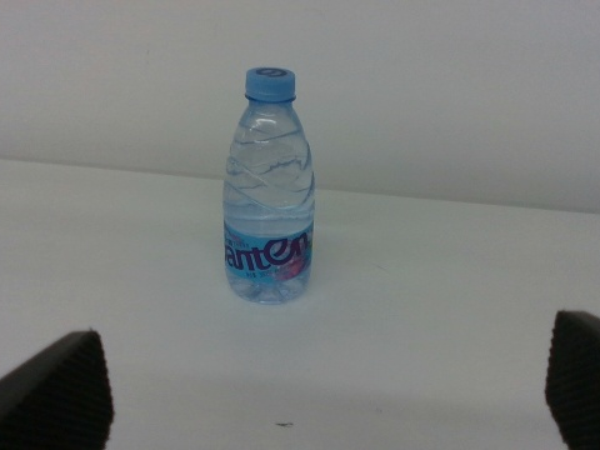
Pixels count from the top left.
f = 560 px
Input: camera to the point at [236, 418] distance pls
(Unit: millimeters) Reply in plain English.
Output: The distance between the camera and the point at [236, 418] comes out to 318 millimeters.
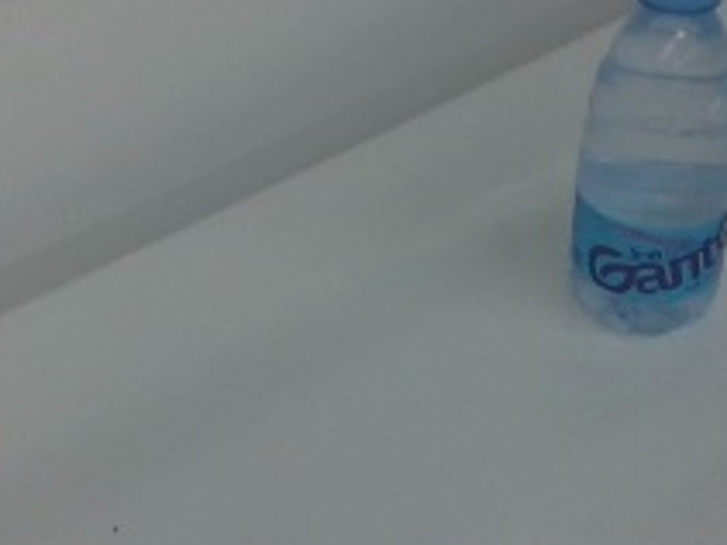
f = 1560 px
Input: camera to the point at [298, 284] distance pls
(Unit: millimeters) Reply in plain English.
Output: The distance between the camera and the point at [298, 284] comes out to 674 millimeters.
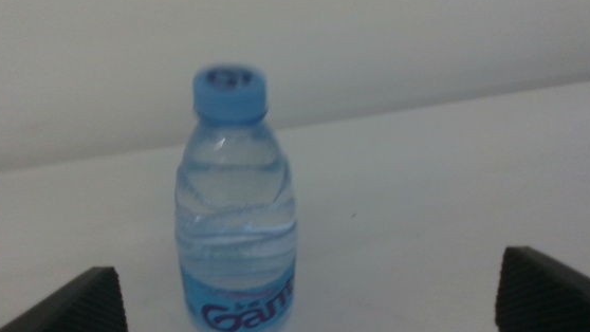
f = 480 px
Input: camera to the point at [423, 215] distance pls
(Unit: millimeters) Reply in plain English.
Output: The distance between the camera and the point at [423, 215] comes out to 377 millimeters.
